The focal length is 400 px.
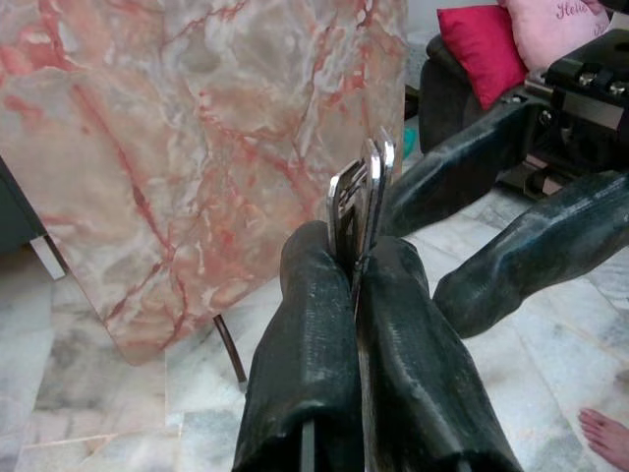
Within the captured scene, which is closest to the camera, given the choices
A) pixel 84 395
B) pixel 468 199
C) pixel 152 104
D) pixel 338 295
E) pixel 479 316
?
pixel 338 295

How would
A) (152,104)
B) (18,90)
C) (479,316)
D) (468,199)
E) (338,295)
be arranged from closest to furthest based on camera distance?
1. (338,295)
2. (479,316)
3. (468,199)
4. (18,90)
5. (152,104)

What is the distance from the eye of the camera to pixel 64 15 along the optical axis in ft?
1.634

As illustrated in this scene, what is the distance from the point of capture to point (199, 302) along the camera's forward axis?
0.789 m

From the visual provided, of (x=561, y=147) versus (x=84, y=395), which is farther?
(x=84, y=395)

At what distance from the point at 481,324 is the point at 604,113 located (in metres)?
0.086

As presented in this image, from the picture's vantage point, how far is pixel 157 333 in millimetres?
747

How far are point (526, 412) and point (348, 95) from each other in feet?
2.693

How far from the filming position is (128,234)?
645 millimetres

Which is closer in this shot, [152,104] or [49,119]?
[49,119]

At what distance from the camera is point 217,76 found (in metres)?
0.667

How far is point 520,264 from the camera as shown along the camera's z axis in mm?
113

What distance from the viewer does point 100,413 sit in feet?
3.061

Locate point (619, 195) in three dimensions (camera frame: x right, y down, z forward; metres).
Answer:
(0.092, -0.012, 0.119)

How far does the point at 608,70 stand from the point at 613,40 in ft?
0.080

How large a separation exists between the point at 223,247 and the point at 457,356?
2.480 ft

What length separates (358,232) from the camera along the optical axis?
0.268 ft

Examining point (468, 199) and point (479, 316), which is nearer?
point (479, 316)

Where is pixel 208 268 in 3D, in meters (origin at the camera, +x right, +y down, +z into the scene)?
(-0.216, 0.066, 0.780)

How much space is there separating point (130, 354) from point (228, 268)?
9.43 inches

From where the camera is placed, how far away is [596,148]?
0.452ft

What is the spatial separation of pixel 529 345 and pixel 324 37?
0.898 meters

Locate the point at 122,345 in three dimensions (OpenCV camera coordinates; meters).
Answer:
(-0.352, 0.198, 0.704)
